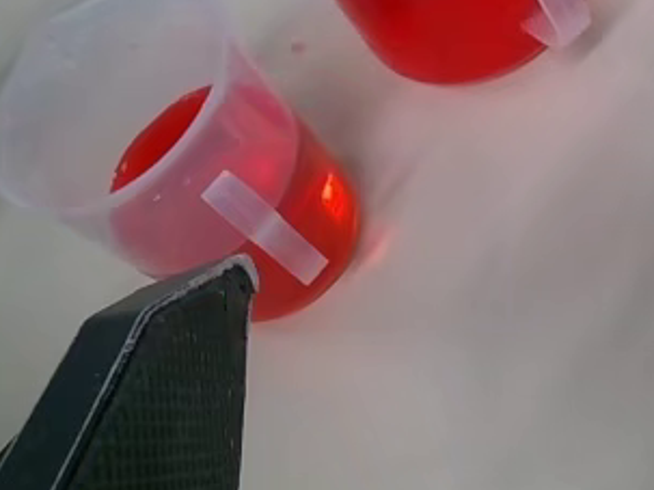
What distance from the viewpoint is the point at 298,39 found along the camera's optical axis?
30.2 centimetres

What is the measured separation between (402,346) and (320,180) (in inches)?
2.06

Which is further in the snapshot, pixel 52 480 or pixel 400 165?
pixel 400 165

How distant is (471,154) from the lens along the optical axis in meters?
0.25

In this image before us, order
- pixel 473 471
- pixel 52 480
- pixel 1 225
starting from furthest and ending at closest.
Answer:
pixel 1 225, pixel 473 471, pixel 52 480

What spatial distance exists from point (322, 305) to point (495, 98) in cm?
8.1

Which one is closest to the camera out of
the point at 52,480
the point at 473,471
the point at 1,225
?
the point at 52,480

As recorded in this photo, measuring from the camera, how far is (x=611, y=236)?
221 mm

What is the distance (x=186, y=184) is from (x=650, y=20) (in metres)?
0.14

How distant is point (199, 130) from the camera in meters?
0.21

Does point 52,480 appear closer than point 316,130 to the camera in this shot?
Yes

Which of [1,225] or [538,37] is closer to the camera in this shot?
[538,37]

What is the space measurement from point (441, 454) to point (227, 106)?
0.334 feet

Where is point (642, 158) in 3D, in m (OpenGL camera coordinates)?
(0.087, 0.024, -0.227)

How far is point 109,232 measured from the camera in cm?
22.5

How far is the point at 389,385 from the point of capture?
23.1 cm

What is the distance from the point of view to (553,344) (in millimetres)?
215

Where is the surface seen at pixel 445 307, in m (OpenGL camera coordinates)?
(0.033, -0.017, -0.234)

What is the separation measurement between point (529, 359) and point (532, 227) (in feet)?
0.13

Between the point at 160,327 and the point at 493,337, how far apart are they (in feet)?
0.51

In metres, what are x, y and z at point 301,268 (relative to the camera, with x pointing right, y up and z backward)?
(-0.007, -0.006, -0.245)

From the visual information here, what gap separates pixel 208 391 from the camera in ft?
0.29

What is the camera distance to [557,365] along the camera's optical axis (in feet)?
0.70
